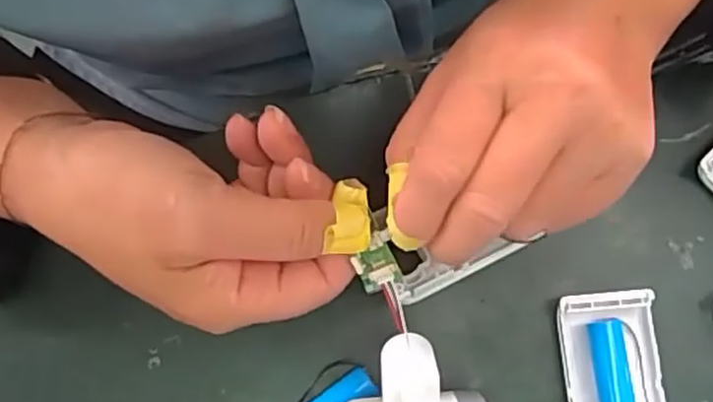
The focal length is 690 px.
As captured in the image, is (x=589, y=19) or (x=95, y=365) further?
(x=95, y=365)

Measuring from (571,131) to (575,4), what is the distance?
5.5 centimetres

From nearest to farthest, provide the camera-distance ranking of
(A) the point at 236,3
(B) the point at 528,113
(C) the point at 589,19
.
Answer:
(B) the point at 528,113 → (C) the point at 589,19 → (A) the point at 236,3

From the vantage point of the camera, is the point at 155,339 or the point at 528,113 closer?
the point at 528,113

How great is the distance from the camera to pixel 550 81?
8.37 inches

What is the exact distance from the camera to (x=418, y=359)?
9.53 inches

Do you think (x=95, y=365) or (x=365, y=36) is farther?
(x=365, y=36)

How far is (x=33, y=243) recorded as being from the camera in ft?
0.962

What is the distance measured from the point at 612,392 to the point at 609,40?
0.454ft

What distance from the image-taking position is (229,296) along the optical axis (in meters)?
0.236

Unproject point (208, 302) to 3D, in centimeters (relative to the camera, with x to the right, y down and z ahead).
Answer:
(-5.0, 3.4, 23.4)

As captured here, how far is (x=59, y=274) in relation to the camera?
29.3cm

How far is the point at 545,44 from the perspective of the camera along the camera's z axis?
21.9cm

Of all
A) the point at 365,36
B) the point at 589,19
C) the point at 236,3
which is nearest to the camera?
the point at 589,19

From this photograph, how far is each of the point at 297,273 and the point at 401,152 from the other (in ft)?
0.190

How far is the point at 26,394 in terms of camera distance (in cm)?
28.5

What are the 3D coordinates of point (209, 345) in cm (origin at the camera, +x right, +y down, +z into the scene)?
(-6.2, 6.1, 29.3)

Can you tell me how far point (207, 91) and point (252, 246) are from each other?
20.3 centimetres

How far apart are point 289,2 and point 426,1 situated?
0.069 metres

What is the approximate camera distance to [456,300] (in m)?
0.296

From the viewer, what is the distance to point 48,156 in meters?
0.229

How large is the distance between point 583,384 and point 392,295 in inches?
3.76

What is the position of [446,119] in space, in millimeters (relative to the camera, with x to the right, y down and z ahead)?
(28, -25, 217)
